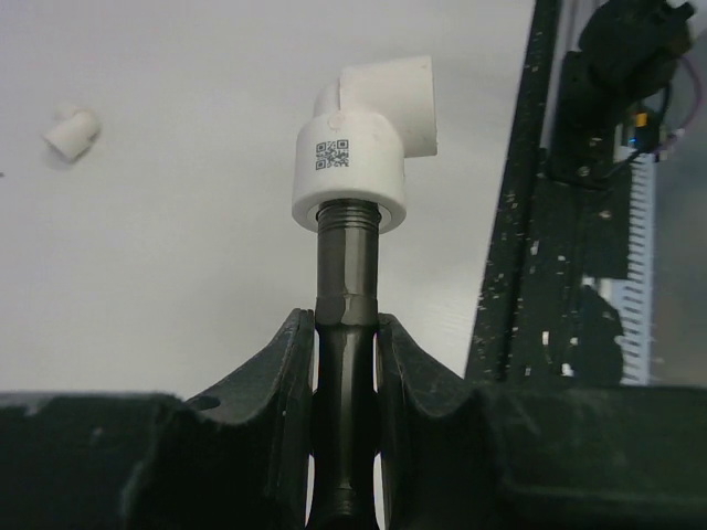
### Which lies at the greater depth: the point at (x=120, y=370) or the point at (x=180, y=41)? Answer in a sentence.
It would be the point at (x=180, y=41).

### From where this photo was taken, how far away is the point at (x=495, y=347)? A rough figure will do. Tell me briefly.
Close to 41 cm.

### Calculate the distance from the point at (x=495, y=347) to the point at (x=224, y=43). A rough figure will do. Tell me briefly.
Approximately 48 cm.

